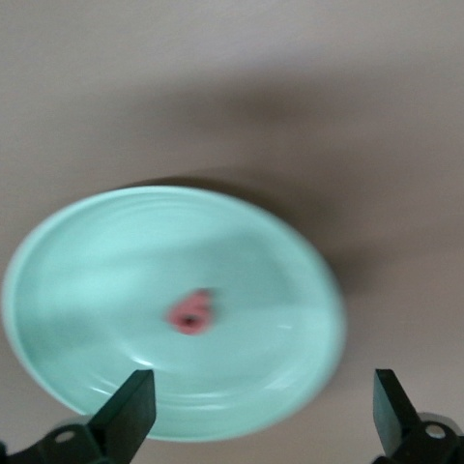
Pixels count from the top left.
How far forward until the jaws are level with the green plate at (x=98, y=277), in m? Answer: 0.067
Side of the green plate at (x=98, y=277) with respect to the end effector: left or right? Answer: left
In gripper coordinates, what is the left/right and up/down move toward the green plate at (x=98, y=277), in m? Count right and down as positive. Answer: (-0.107, -0.031)
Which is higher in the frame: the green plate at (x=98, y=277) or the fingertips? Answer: the green plate at (x=98, y=277)
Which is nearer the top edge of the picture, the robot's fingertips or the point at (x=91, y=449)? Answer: the robot's fingertips
